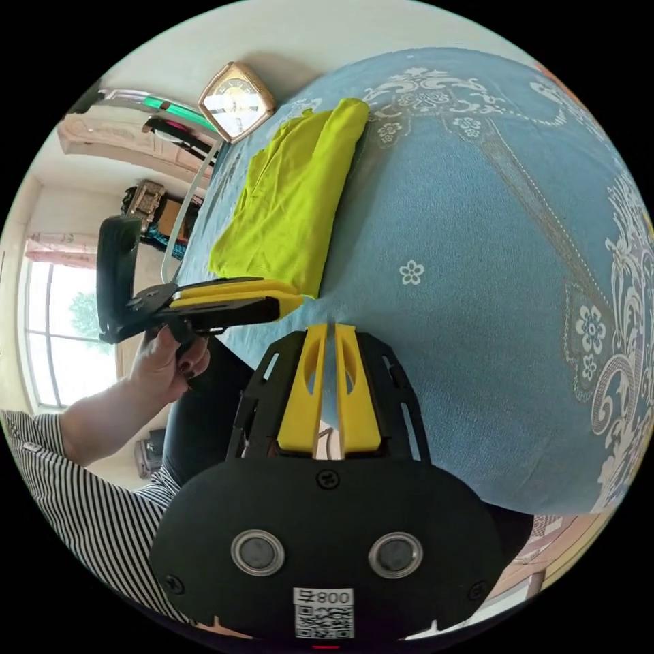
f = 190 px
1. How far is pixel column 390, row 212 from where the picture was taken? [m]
0.173
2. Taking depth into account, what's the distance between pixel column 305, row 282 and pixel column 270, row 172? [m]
0.251
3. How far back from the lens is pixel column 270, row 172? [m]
0.263
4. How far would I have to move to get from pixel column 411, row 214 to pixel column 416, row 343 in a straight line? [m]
0.128
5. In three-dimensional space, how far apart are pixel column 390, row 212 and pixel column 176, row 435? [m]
0.537
